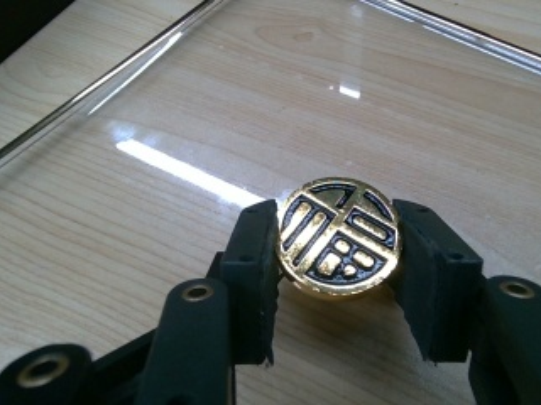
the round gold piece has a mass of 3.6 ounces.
(1) teleop here, will the knob located at 338,235 fit between the pads at 0.01 metres open? (yes/no)
Solution: no
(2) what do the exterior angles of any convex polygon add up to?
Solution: they always add up to 360 degrees, taking one at each corner.
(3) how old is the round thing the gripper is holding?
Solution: i can't tell its age from a photo.
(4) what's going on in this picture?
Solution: a black gripper is holding a round gold and black piece with a raised design, above a clear panel or tray on a light wood-grain surface.
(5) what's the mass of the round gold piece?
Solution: 3.6 ounces
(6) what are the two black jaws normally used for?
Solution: gripping and holding things
